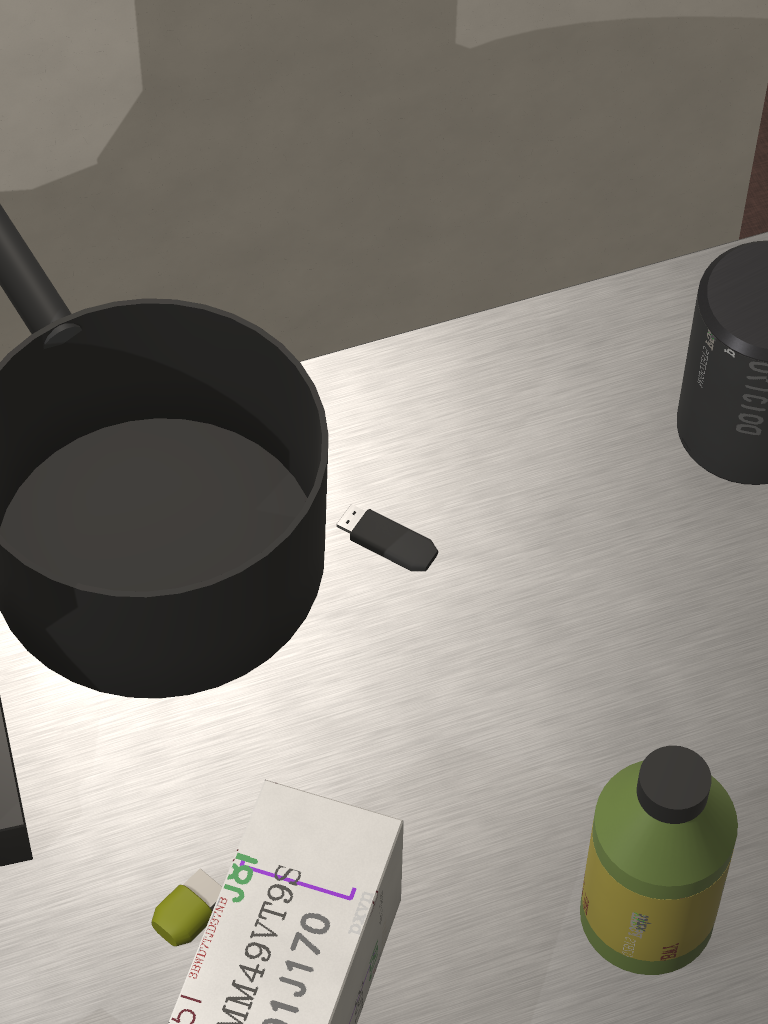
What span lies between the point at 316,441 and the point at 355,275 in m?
0.657

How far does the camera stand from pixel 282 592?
4.132 ft

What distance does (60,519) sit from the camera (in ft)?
4.387

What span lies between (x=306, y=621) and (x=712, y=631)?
19.7cm

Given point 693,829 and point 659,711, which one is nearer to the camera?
point 693,829

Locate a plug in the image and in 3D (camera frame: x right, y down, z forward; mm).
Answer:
(388, 539), at (2, 14, 1328)

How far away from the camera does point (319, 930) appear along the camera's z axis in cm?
113.2

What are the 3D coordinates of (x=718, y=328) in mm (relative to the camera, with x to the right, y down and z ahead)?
(158, -87, 1276)

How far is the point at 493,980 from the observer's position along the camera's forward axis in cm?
120.6

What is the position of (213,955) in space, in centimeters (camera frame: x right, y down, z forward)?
(-7.1, 18.5, 112.5)

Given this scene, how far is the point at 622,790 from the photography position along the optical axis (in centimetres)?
114.3

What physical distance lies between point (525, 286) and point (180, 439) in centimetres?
69.1

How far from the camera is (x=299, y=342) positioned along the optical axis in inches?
77.54

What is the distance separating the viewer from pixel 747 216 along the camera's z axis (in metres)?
2.634

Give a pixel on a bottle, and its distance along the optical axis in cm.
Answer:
(657, 862), 113.0 cm

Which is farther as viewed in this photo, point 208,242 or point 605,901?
point 208,242

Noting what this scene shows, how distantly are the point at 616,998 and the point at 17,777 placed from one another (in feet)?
0.971

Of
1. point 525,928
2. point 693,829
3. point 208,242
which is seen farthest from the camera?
point 208,242

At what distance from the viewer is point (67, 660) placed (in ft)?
4.175
